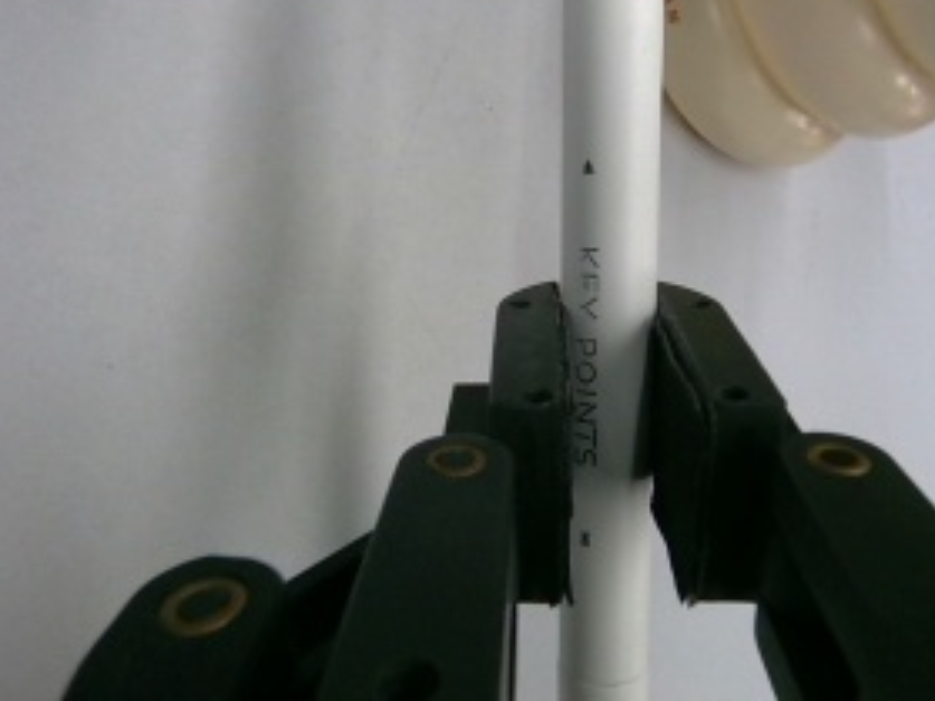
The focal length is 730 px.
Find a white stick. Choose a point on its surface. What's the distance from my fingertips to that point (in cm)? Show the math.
Where the fingertips would meet: at (599, 340), depth ≈ 11.2 cm
White stick: at (598, 608), depth ≈ 8.7 cm
Forward = object depth - fingertip depth = 8.7 - 11.2 = -2.5 cm
Right of the fingertips ≈ -0.2 cm
Down from the fingertips ≈ 3.1 cm
Distance = √(forward² + right² + down²) = √((-2.5)² + (-0.2)² + 3.1²) = 4.0 cm
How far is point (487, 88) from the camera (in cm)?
17.7
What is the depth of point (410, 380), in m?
0.155
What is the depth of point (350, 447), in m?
0.144
